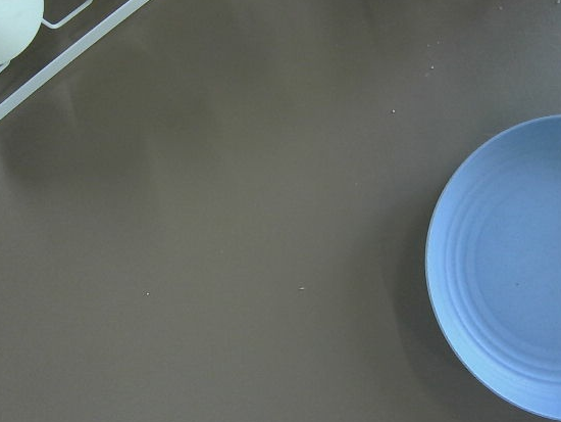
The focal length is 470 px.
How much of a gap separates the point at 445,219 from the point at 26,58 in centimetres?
36.8

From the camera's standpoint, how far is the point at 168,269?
1.257ft

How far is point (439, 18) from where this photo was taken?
389 millimetres

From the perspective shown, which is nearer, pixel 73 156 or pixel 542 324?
pixel 542 324

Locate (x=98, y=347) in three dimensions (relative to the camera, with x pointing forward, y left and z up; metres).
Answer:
(0.380, 0.144, -0.108)

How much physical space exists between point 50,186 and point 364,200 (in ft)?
0.842

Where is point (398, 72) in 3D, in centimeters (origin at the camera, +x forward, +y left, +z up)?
(38.7, -9.7, 11.4)

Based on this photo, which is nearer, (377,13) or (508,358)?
(508,358)

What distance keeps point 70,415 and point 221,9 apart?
349mm

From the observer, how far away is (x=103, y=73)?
40.2cm

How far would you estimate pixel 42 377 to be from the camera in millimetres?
381

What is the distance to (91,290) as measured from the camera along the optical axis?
0.385 m

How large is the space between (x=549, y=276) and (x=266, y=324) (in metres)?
0.223

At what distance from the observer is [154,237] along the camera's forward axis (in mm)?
386

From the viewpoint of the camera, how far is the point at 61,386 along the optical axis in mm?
379

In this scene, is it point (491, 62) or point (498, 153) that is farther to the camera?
point (491, 62)

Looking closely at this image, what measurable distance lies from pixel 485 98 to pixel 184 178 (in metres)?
0.254

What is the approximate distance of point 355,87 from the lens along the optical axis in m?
0.388

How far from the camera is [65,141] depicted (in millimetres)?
398

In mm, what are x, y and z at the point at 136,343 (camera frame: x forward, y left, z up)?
(379, 114, -105)

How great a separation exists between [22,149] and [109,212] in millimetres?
91
